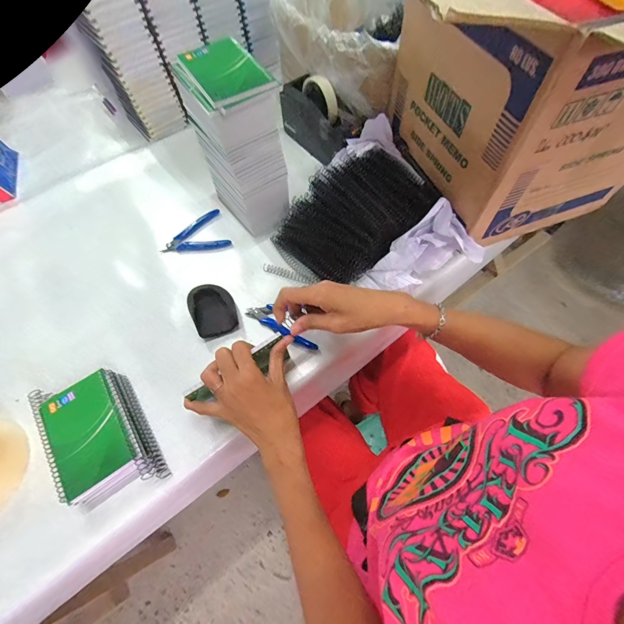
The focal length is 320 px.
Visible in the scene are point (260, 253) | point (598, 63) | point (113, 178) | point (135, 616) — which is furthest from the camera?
point (135, 616)

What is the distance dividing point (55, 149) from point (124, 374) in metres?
0.558

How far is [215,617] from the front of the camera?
90.6 cm

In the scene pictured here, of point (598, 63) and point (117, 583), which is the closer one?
point (598, 63)

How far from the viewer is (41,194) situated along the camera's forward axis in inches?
24.05

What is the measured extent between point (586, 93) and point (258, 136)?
361mm

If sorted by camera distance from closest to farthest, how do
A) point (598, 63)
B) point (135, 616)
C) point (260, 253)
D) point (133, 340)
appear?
point (598, 63), point (133, 340), point (260, 253), point (135, 616)

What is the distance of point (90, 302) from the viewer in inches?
20.19

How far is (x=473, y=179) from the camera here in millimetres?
441

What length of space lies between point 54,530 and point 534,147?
712 millimetres

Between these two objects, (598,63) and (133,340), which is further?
(133,340)

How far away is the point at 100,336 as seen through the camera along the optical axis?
0.487 m

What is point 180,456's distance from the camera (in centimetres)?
39.9

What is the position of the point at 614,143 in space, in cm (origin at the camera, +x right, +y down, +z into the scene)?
(38.9, -21.6, 40.8)

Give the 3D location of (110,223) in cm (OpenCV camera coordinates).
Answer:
(-36.6, -16.1, 57.9)

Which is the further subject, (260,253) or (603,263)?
(603,263)

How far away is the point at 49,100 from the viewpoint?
752 millimetres

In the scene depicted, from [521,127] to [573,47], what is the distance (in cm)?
8.5

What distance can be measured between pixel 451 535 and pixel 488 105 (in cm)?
44.6

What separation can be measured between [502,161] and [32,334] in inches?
27.70

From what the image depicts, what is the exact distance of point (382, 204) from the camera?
1.586 feet

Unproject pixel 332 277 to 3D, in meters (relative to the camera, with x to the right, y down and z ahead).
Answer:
(0.031, -0.054, 0.488)

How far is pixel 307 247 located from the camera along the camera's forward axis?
513mm
